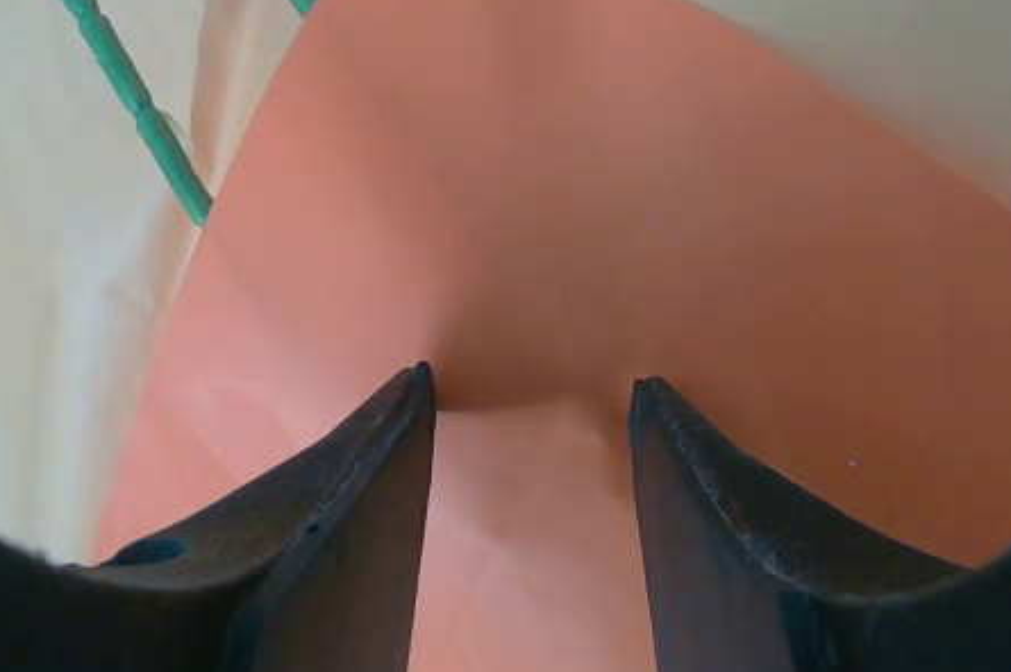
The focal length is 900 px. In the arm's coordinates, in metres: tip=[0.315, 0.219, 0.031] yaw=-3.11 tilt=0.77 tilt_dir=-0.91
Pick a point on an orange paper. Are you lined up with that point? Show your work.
Orange paper: pixel (519, 171)
Going straight down, the gripper lands at: (554, 378)
Offset right in the picture ~ -0.008 m
Offset up in the picture ~ 0.035 m
Picture right, in the arm's axes = (cos(yaw), sin(yaw)) = (cos(-3.11), sin(-3.11)) = (-1.000, -0.032)
Picture up, in the arm's axes = (-sin(yaw), cos(yaw)) = (0.032, -1.000)
Move = offset right * picture right + offset up * picture up = -0.008 * (-1.000, -0.032) + 0.035 * (0.032, -1.000) = (0.009, -0.035) m
Goal = tip + move = (0.315, 0.219) + (0.009, -0.035) = (0.324, 0.184) m
Length of the move = sqrt(0.009**2 + (-0.035)**2) = 0.036 m
Lined up (within 0.02 m)? 0.036 >= 0.02, so no
